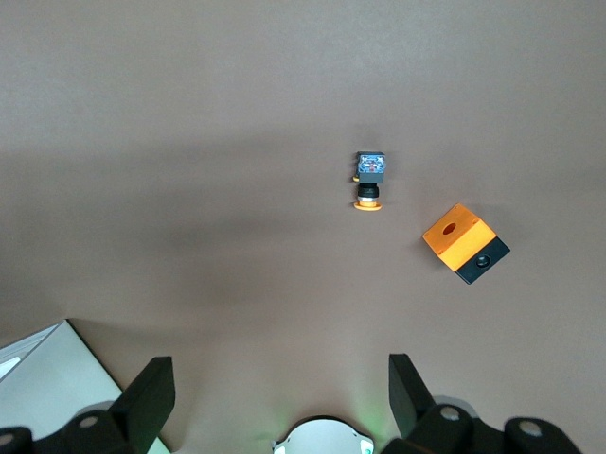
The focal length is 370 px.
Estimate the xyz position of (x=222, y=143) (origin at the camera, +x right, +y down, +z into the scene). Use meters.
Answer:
(-0.112, -0.116, 0.499)

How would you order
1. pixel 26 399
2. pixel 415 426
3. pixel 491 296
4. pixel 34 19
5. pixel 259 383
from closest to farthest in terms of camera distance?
pixel 415 426
pixel 34 19
pixel 26 399
pixel 491 296
pixel 259 383

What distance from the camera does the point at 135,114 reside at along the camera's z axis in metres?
0.485

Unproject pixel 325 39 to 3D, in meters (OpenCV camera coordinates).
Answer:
(0.025, -0.235, 0.452)

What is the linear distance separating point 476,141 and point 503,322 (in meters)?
0.308

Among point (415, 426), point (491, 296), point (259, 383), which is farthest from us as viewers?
point (259, 383)

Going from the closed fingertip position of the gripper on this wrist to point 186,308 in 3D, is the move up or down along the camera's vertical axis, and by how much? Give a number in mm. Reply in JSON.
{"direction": "down", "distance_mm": 71}

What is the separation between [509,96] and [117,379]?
0.764m

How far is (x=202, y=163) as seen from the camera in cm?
50.8

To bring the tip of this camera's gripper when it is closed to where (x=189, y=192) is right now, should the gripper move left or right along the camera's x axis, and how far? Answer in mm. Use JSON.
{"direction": "left", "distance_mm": 154}

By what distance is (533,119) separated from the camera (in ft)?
1.595

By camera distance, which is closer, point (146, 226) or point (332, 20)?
point (332, 20)

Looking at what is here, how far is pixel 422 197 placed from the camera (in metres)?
0.525

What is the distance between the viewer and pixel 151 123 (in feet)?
1.604

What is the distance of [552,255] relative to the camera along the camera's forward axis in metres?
0.558

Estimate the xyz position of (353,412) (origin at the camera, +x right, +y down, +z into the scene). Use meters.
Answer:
(0.090, 0.341, 0.672)

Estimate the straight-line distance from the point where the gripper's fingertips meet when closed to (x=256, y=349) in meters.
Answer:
0.485

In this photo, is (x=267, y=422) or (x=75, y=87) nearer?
(x=75, y=87)

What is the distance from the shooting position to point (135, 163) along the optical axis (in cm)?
50.8

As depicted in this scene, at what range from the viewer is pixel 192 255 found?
558 millimetres

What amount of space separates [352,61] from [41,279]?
57.0 centimetres

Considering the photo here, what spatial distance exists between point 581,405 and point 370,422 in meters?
0.387

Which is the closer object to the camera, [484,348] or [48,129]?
[48,129]

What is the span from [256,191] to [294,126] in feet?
0.349

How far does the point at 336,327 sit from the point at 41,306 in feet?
1.585

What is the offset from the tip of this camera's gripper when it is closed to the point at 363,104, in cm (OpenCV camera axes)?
(8.7, -22.3, 31.6)

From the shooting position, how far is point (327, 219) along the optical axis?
1.764 feet
